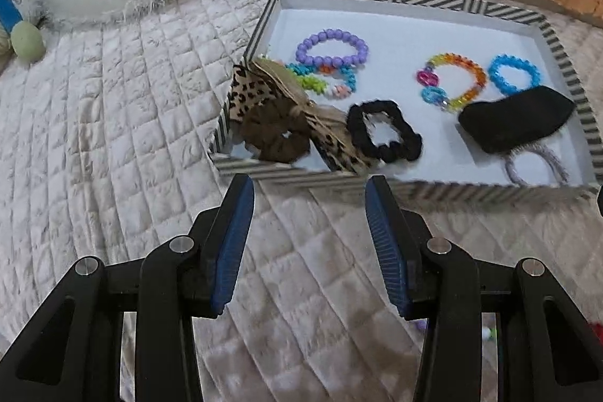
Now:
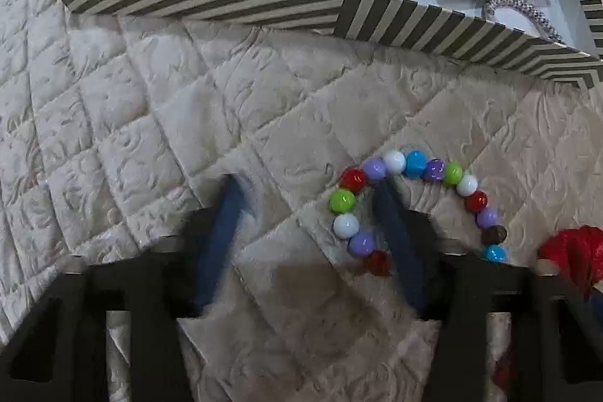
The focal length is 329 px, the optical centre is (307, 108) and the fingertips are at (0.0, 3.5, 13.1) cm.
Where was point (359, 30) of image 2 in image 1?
[424, 195]
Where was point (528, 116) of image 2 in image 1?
[535, 231]
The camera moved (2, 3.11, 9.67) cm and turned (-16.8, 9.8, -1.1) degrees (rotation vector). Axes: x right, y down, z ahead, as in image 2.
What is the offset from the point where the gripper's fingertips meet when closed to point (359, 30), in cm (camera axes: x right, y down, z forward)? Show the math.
In image 1: (424, 195)
Lens distortion: too large to triangulate
Depth by eye ≈ 14.3 cm
Right of the camera = (x - centre x) · depth / focal length = (359 - 307) · 14.3 / 329 = 2.3 cm
Down from the camera = (y - centre y) · depth / focal length = (30 - 108) · 14.3 / 329 = -3.4 cm
From the fingertips = (right, down, depth) - fingertips = (2.3, -3.4, 14.3) - (0.0, 3.5, 13.1) = (2.3, -6.9, 1.2) cm
Between the fingers? no
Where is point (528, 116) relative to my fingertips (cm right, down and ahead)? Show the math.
In image 1: (535, 231)
Lens distortion: too large to triangulate
Depth by eye ≈ 15.0 cm
Right of the camera ≈ 12.0 cm
Down from the camera ≈ 0.4 cm
From the fingertips = (right, down, depth) - fingertips = (12.0, 0.4, 15.0) - (0.0, 3.5, 13.1) = (12.0, -3.1, 1.9) cm
Between the fingers? no
